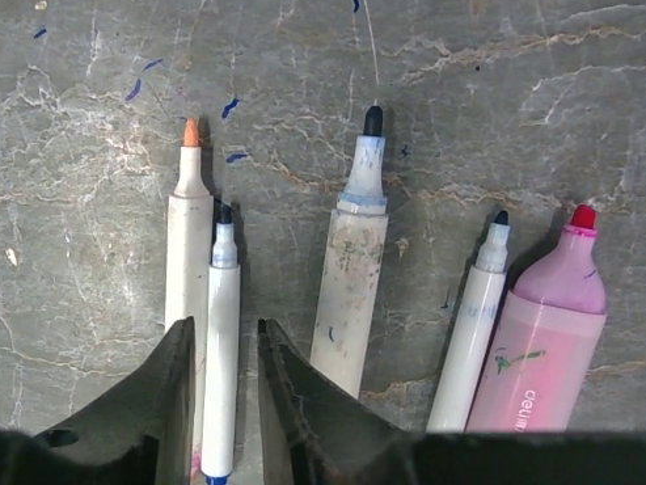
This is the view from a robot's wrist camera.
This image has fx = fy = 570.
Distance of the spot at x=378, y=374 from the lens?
Approx. 169 mm
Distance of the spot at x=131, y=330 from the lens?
Approx. 169 mm
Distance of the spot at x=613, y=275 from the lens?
Approx. 161 mm
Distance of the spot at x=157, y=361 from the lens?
Approx. 106 mm
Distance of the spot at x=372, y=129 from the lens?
Approx. 149 mm
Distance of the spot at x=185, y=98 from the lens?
Approx. 154 mm
